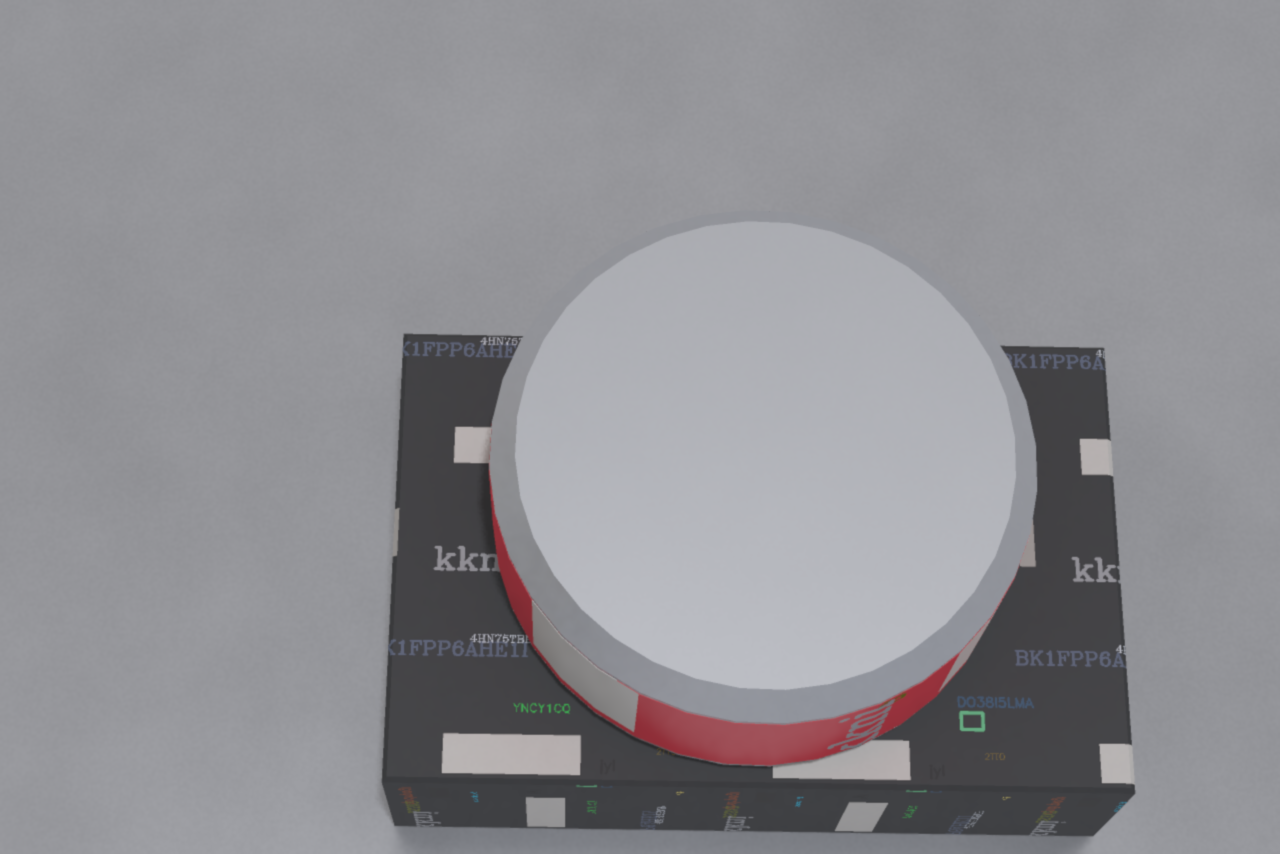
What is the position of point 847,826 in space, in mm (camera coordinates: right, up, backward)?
(36, -68, -408)

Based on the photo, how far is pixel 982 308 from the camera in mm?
452

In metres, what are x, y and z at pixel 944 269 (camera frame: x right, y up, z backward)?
(0.058, 0.030, -0.454)

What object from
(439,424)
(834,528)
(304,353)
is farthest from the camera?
(304,353)

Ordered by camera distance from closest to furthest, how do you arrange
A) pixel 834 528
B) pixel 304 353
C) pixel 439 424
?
pixel 834 528, pixel 439 424, pixel 304 353

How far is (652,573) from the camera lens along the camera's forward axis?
0.357m

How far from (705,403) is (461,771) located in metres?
0.071

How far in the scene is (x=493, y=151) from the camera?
0.461m

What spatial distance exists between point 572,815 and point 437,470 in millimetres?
62

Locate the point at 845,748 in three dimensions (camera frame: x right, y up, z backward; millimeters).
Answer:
(33, -51, -378)

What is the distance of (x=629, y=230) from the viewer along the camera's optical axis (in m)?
0.455

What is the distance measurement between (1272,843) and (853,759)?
3.33 inches

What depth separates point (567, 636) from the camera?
35.7 centimetres

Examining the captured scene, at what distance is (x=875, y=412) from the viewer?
1.208 feet

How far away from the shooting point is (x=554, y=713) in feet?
1.262

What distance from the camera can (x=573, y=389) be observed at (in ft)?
1.207

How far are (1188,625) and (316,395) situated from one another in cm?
16.4

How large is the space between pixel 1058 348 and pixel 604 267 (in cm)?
8.6

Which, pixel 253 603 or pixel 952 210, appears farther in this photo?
pixel 952 210

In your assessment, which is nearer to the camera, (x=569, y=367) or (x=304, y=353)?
(x=569, y=367)

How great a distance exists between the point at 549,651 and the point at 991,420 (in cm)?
7.8

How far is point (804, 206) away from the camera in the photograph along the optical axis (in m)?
0.458
